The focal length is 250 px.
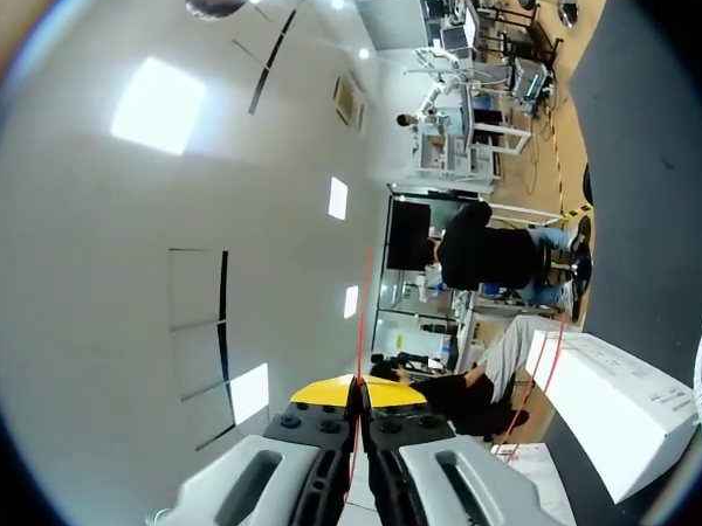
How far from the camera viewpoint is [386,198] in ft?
19.74

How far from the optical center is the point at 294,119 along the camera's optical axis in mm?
2423

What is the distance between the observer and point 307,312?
131.07 inches

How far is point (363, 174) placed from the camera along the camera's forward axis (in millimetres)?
4641

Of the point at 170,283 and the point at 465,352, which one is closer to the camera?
the point at 170,283

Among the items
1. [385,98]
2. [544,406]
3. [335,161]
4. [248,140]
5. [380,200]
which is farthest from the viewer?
[380,200]

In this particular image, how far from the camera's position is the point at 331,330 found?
13.753ft

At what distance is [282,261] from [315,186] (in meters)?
1.11

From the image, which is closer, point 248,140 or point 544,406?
point 544,406

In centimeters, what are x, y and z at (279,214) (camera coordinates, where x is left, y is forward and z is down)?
(76.5, 251.5, -51.7)

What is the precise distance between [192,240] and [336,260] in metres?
2.66

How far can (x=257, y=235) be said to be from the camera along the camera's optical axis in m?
2.24

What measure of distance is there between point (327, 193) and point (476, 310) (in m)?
2.59

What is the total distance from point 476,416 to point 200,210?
2.21 m

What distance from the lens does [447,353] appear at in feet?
6.00

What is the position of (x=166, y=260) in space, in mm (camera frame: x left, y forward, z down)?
(1251, 1333, -31)

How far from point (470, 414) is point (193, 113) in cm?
254.6

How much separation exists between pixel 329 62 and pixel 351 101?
96.6cm

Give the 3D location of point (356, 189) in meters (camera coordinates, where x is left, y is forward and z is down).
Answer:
(-0.092, 4.447, -1.357)

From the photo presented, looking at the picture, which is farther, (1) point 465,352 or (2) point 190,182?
(1) point 465,352

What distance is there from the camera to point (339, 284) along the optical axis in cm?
431.2

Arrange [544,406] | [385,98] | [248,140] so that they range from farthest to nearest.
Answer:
[385,98] > [248,140] > [544,406]

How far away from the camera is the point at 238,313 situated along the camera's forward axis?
2.08 m
